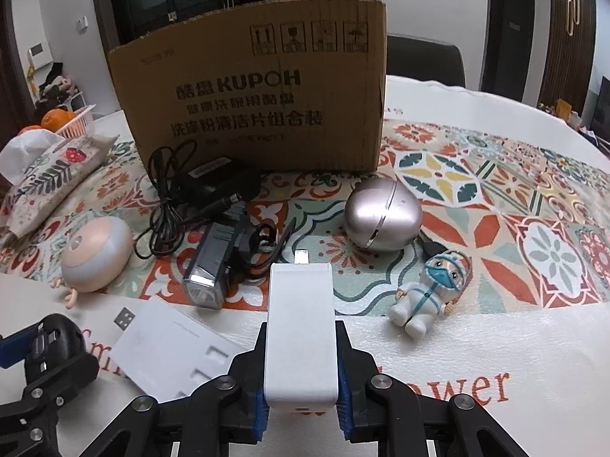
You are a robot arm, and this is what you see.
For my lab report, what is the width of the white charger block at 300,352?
The white charger block at 300,352: about 0.021 meters.
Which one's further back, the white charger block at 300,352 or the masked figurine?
I'd go with the masked figurine.
